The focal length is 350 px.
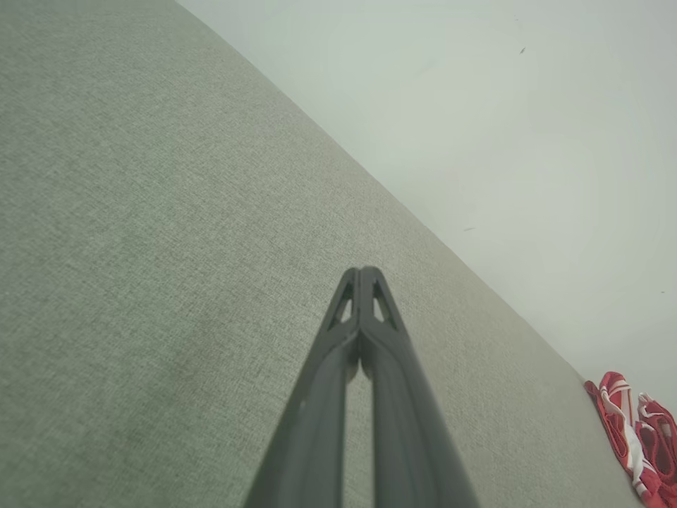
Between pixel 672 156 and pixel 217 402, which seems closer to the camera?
pixel 217 402

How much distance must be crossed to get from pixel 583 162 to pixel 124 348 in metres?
0.682

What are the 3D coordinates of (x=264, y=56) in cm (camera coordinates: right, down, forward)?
(-11.7, -31.5, 55.8)

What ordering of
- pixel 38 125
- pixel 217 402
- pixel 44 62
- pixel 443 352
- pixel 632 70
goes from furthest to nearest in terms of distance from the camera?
1. pixel 632 70
2. pixel 443 352
3. pixel 44 62
4. pixel 38 125
5. pixel 217 402

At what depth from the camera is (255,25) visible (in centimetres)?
53.8

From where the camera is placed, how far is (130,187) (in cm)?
18.9

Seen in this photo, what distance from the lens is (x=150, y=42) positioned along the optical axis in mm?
296

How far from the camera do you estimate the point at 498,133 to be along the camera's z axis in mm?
557

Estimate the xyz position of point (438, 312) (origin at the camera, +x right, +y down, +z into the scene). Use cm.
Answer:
(9.4, 5.5, 31.4)

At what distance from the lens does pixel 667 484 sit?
428mm

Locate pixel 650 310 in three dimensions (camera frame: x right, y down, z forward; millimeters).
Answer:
(668, 119, 671)

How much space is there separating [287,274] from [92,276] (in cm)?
10.3

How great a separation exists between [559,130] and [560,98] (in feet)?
0.165

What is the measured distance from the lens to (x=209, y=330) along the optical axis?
0.171 m

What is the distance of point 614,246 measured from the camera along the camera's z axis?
617 millimetres

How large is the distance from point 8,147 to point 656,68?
735 millimetres

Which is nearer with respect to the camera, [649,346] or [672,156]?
[672,156]

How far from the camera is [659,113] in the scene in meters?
0.499

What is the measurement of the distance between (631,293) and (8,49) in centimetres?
94.6

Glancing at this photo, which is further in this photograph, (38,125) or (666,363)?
(666,363)

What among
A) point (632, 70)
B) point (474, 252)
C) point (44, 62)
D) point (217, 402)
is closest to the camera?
point (217, 402)

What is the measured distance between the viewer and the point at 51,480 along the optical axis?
0.111 metres
